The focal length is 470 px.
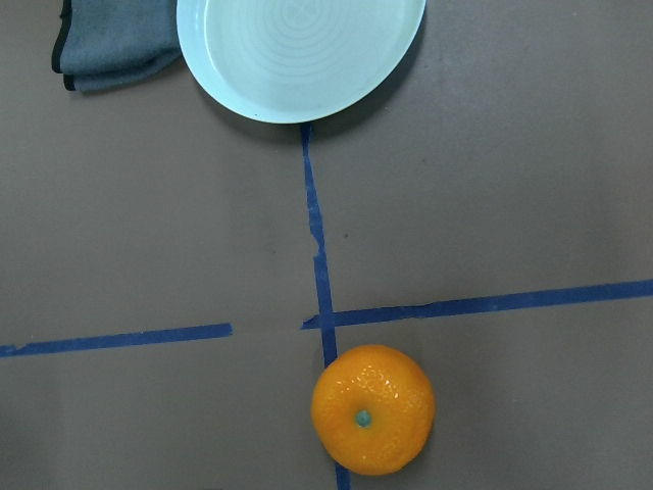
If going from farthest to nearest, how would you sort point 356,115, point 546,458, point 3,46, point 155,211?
point 3,46
point 155,211
point 356,115
point 546,458

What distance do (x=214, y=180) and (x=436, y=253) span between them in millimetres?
174

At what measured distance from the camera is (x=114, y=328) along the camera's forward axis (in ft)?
1.215

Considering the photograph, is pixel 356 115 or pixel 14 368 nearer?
pixel 356 115

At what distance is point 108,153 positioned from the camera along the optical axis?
38.5 cm

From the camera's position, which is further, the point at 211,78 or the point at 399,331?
the point at 211,78

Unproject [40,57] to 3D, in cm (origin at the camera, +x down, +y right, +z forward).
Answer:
(-16.2, -25.1, 40.9)

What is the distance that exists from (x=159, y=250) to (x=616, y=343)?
1.058ft

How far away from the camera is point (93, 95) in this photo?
0.393m

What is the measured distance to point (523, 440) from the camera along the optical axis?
296 millimetres

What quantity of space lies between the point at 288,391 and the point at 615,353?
213mm

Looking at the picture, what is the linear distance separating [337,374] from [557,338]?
0.463 ft

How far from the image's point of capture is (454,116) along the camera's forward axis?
0.323 metres

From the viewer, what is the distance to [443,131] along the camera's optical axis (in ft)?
1.062

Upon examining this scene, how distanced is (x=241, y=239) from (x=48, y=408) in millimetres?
212

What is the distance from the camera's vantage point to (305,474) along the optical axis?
12.83 inches

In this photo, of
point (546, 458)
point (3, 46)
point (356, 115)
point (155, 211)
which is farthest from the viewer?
point (3, 46)

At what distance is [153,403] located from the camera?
1.172 feet

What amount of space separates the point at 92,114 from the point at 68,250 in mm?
114

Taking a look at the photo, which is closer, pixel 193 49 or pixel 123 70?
pixel 193 49

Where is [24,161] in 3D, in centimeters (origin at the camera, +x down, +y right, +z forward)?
(-7.0, -26.0, 40.4)

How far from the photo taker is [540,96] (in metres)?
0.311

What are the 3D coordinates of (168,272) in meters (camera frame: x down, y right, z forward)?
(0.022, -0.122, 0.363)
